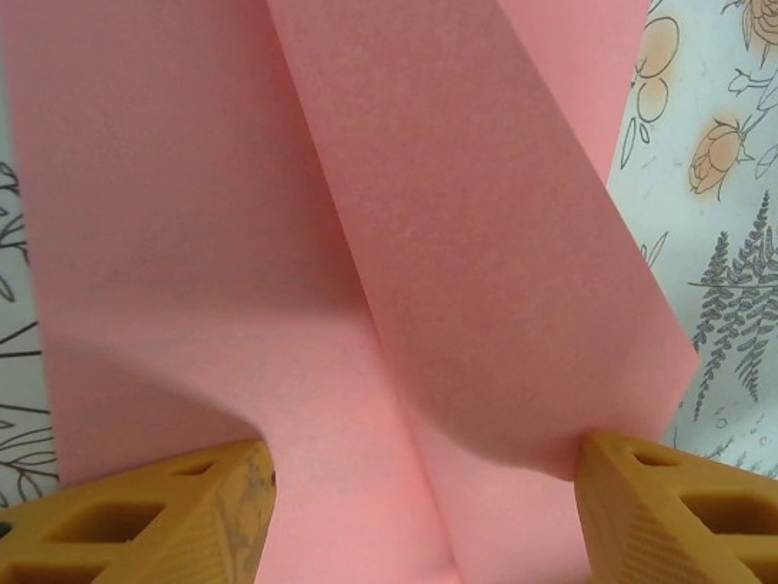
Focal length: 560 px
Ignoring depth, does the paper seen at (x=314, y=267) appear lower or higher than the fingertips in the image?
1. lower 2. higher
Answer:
2
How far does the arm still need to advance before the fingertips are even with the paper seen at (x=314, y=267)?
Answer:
5 millimeters.
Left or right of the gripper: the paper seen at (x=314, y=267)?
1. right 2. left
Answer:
2
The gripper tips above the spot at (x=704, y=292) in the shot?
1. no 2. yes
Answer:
1
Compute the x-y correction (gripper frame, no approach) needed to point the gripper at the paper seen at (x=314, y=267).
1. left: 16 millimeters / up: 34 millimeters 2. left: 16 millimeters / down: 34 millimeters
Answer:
1
